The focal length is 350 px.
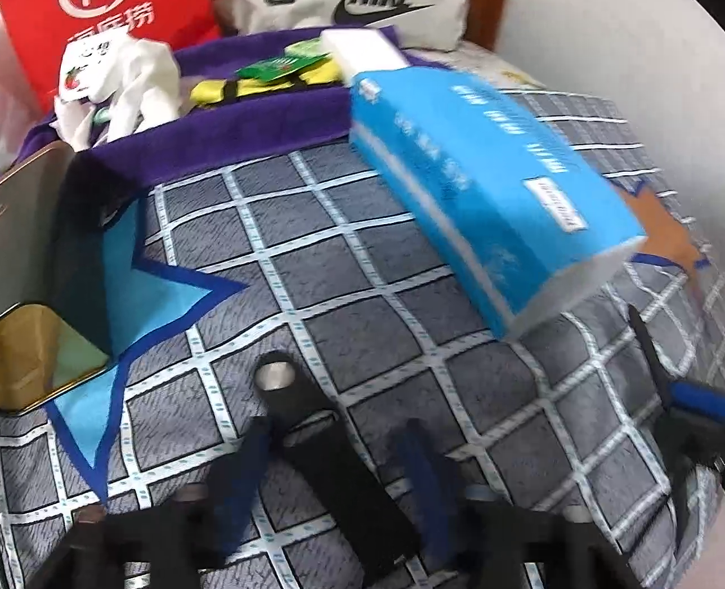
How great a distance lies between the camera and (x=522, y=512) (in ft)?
0.210

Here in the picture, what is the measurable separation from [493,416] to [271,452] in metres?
0.086

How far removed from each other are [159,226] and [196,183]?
0.036 m

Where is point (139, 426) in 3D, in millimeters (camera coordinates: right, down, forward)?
(-88, 50, 108)

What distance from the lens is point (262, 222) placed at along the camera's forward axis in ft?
0.546

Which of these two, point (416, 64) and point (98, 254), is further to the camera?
point (416, 64)

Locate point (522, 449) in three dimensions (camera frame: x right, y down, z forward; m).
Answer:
(0.066, 0.060, 0.119)

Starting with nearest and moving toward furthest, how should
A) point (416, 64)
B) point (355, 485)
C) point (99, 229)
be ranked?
point (355, 485)
point (99, 229)
point (416, 64)

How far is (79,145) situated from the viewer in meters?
0.178

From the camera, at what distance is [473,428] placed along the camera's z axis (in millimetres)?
121

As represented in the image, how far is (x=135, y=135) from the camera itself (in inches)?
5.94

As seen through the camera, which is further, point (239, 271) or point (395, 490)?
point (239, 271)

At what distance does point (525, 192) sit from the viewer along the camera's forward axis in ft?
0.375

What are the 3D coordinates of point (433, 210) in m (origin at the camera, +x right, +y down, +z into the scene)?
(0.033, -0.039, 0.156)

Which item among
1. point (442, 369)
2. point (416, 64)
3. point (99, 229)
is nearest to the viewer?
point (442, 369)

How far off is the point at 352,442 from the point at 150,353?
0.305ft

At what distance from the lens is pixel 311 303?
5.62 inches

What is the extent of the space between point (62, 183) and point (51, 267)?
57mm

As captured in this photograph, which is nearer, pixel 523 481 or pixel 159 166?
pixel 523 481

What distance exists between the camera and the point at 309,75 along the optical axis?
213mm

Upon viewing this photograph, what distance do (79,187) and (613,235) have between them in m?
0.248

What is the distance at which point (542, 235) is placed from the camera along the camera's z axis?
0.346 ft

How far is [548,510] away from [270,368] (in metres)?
0.128
